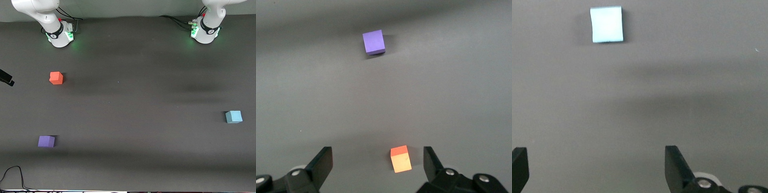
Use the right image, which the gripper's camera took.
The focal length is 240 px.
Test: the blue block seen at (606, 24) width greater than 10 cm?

nope

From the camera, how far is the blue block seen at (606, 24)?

about 44.4 cm

